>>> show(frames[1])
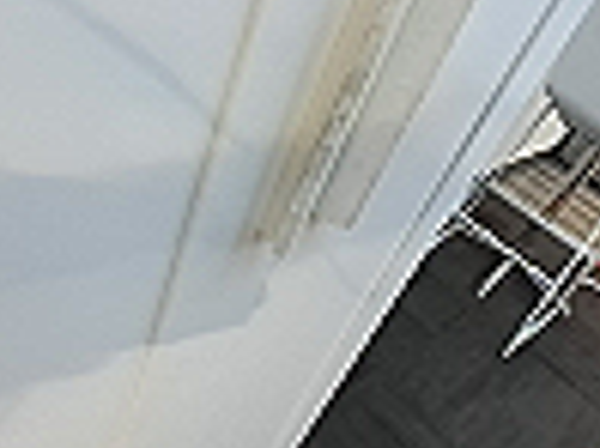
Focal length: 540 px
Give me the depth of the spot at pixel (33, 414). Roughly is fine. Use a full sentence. The camera is separated from the spot at pixel (33, 414) by 0.4 meters.
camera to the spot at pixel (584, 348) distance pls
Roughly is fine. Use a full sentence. The distance from the camera to the spot at pixel (584, 348) is 2.1 meters.
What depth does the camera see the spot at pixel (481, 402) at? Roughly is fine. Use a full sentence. The spot at pixel (481, 402) has a depth from the camera of 1.6 meters.
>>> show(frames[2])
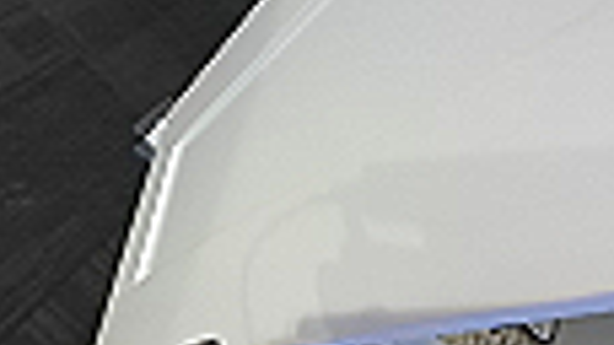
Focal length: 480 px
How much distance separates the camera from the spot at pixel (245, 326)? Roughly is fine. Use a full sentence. Along the camera's viewing axis, the spot at pixel (245, 326) is 0.3 meters out.
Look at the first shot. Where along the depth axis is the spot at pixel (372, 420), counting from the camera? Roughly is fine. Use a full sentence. Relative to the camera, the spot at pixel (372, 420) sits at a depth of 1.4 meters.
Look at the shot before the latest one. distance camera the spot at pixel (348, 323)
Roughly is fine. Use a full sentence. Judging by eye, the spot at pixel (348, 323) is 0.8 meters from the camera.
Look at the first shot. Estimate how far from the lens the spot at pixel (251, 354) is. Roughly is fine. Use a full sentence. The camera is separated from the spot at pixel (251, 354) by 0.6 meters.
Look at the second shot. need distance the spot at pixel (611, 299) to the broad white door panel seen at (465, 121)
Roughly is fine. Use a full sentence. The distance of the spot at pixel (611, 299) from the broad white door panel seen at (465, 121) is about 0.1 meters.
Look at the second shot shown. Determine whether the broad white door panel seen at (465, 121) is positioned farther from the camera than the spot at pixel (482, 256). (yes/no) Yes
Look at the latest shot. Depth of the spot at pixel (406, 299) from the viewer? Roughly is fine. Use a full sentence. The scene depth at the spot at pixel (406, 299) is 0.2 meters.
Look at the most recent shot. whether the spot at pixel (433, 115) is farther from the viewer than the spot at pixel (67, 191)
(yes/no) No
